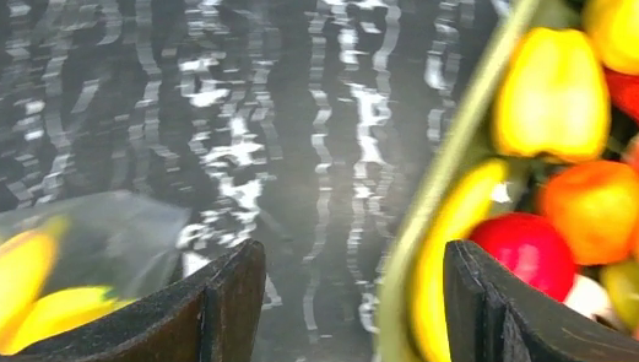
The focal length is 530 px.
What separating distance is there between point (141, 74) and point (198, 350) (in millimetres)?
382

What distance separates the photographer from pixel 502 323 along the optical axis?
8.4 cm

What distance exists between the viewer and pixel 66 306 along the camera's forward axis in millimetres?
327

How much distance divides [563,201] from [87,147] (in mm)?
353

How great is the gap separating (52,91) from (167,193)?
0.125 metres

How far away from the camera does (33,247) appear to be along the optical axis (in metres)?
0.341

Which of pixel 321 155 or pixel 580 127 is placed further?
pixel 321 155

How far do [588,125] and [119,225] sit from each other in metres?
0.342

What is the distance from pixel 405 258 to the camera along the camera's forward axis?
23.4cm

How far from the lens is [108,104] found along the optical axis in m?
0.439

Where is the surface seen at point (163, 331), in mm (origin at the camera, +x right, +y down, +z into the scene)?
(-24, 23, 85)

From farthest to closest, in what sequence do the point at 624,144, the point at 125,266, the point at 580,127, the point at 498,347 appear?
the point at 125,266 → the point at 624,144 → the point at 580,127 → the point at 498,347

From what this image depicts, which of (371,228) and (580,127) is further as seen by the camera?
(371,228)

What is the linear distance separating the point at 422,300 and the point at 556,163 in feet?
0.435

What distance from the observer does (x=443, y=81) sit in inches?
16.29

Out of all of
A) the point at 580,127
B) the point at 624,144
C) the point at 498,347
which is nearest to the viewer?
the point at 498,347

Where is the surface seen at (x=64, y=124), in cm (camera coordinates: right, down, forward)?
(-19.7, -4.4, 44.0)

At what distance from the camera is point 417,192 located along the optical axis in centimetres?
40.4

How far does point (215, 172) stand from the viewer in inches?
16.63

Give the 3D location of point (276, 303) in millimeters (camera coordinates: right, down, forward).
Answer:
(-31, 92, 403)

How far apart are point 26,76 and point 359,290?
12.29 inches

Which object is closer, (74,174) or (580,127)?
(580,127)

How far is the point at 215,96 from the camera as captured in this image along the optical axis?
1.413 ft
